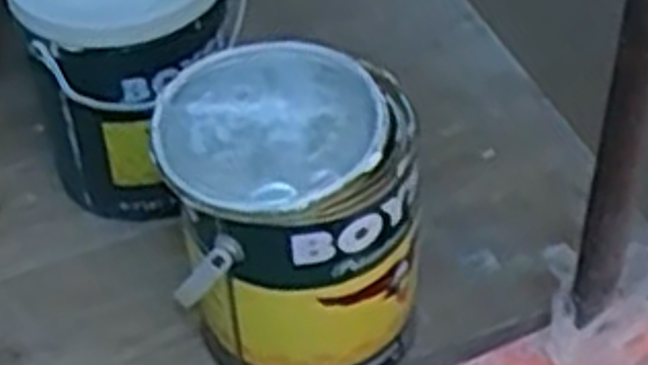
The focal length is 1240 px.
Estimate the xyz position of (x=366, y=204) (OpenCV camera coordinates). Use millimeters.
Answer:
(26, 13, 787)

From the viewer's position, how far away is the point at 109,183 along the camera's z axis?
3.364ft

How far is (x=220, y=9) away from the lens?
92.4 cm

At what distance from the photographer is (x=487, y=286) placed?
999 mm

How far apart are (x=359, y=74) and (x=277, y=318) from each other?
175mm

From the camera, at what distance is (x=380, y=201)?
79.4 cm

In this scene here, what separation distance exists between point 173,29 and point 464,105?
32.5 centimetres

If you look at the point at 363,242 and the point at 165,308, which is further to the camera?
the point at 165,308

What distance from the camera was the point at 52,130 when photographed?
1146 mm

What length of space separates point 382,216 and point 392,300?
0.286ft

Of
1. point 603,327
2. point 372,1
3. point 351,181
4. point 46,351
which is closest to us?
point 351,181

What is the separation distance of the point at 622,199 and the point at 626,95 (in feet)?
0.352

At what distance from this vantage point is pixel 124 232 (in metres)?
1.036

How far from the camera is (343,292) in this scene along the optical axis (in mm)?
837

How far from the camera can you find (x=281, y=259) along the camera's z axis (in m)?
0.800

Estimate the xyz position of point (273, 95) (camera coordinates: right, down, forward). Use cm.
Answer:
(-3.3, -5.8, 82.2)

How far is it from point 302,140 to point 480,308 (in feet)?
0.859

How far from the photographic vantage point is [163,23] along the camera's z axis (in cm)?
91.3

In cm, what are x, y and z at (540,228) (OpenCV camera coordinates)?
(17.3, 3.6, 102.4)

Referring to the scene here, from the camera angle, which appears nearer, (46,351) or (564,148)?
(46,351)

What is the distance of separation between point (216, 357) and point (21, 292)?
181 millimetres

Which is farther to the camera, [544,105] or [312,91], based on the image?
[544,105]

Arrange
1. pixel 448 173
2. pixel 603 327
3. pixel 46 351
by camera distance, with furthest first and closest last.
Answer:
pixel 448 173 > pixel 46 351 > pixel 603 327
